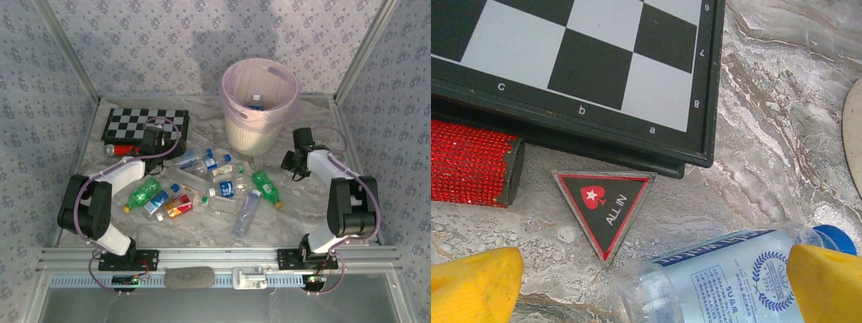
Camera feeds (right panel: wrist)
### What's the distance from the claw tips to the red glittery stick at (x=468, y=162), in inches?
3.7 inches

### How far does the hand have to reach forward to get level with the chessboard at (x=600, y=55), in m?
0.092 metres

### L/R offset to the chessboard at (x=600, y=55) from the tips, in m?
left: 0.030 metres

